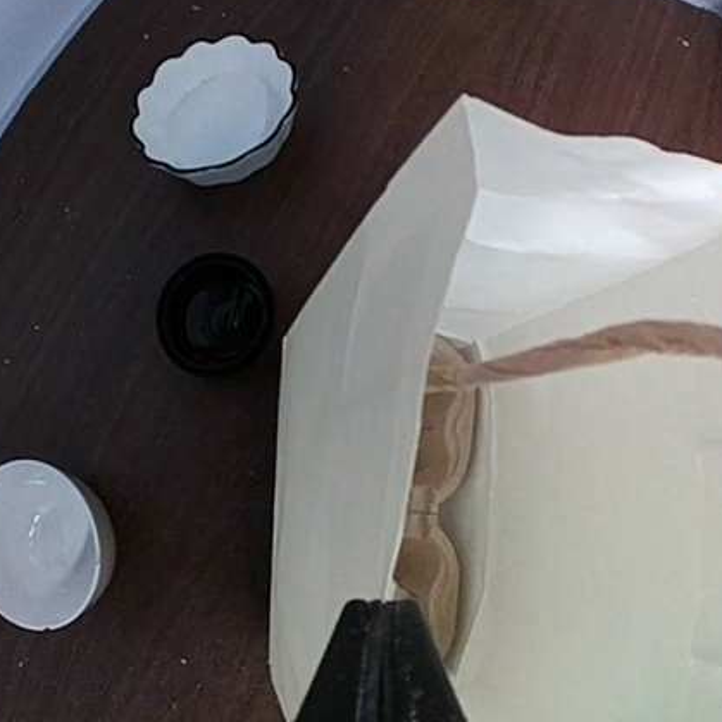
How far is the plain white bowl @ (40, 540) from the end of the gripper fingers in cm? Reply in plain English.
From the fingertips, the distance to the plain white bowl @ (40, 540) comes to 38.0cm.

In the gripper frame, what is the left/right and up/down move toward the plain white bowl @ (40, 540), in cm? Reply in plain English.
To line the gripper up with the plain white bowl @ (40, 540) in its own frame, it should move 25.1cm left and 20.6cm down.

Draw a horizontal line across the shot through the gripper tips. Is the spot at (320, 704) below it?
Yes.

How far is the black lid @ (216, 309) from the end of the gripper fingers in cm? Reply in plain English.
From the fingertips, the distance to the black lid @ (216, 309) comes to 34.6cm.

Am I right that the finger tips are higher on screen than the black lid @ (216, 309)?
No.

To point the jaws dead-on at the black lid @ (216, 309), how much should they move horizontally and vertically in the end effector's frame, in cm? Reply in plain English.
The alignment correction needed for the black lid @ (216, 309) in the tool frame is 12.0cm left and 7.2cm down.

